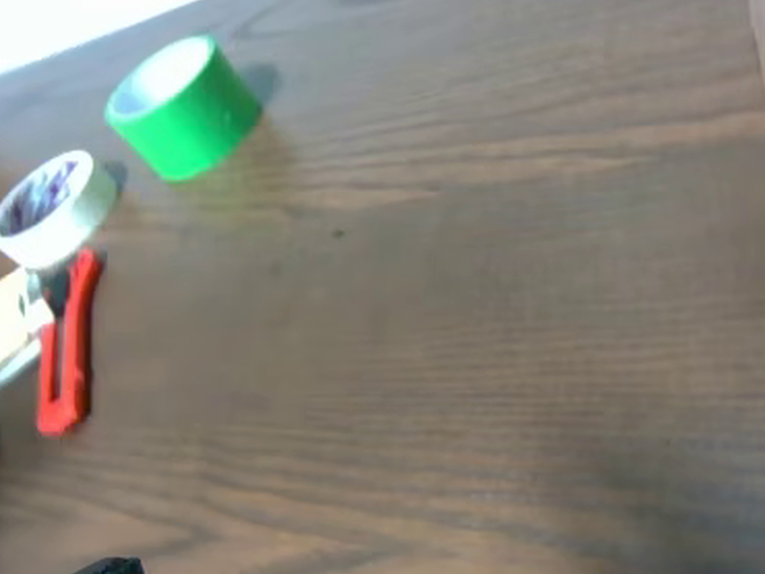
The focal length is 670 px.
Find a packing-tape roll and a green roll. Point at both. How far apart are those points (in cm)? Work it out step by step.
Packing-tape roll: at (50, 213), depth ≈ 46.2 cm
Green roll: at (185, 108), depth ≈ 41.4 cm
Offset in the image plane ≈ 12.6 cm
Depth offset = 46.2 − 41.4 = 4.8 cm
Straight-line distance = √(offset in the image plane² + depth offset²) = √(12.6² + 4.8²) = 13.5 cm
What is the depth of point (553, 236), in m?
0.287
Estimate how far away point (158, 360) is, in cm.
34.6
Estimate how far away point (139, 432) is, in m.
0.321
